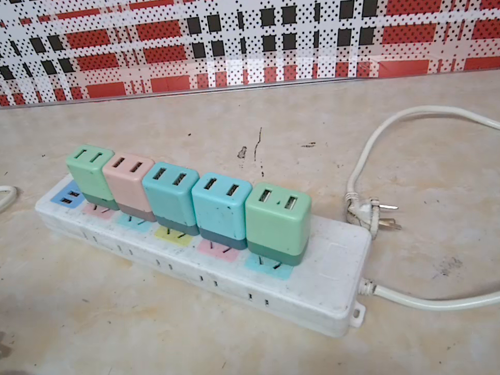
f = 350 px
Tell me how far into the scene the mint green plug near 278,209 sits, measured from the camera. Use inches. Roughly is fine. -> 9
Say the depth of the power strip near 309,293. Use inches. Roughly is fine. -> 9
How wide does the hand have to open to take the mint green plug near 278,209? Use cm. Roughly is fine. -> 4
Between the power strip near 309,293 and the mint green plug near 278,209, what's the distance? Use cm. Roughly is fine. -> 6
